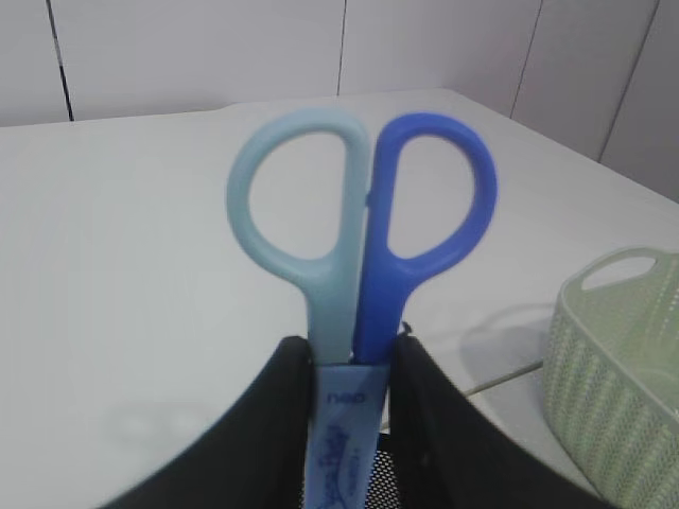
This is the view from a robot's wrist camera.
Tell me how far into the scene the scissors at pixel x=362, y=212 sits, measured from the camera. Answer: Around 0.102 m.
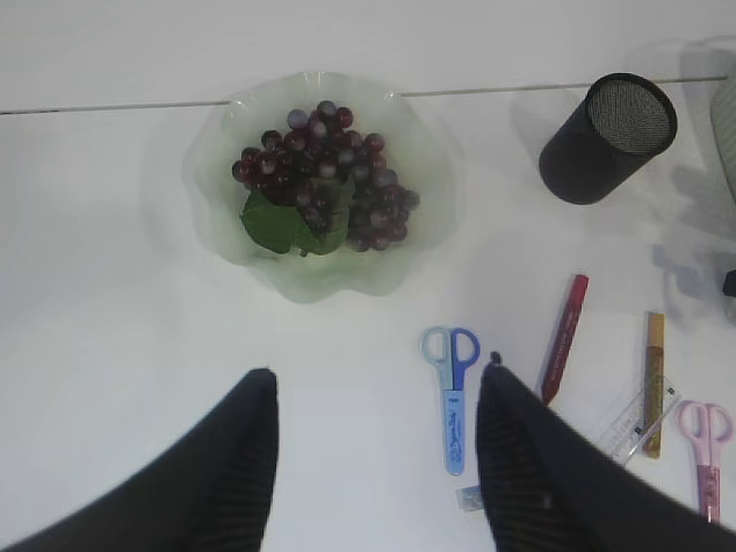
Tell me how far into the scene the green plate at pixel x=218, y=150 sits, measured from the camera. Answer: Around 0.487 m.
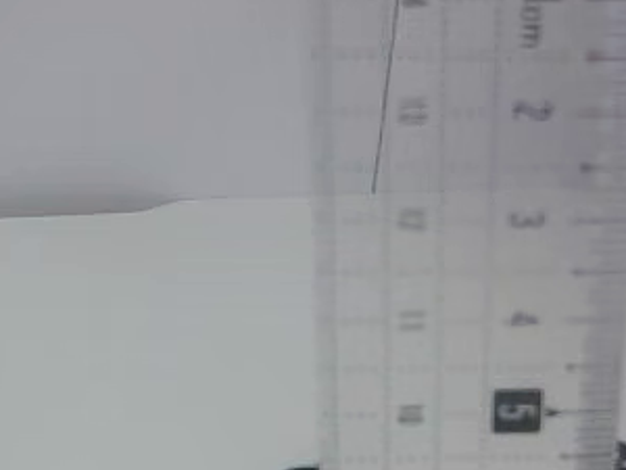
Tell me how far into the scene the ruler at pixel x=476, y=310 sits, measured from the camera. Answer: Around 0.102 m.
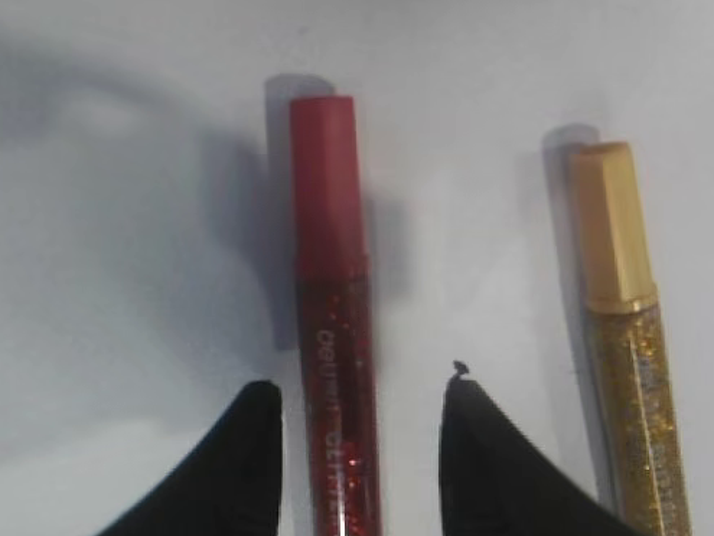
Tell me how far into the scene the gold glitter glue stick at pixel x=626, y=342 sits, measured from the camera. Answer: Around 0.142 m.
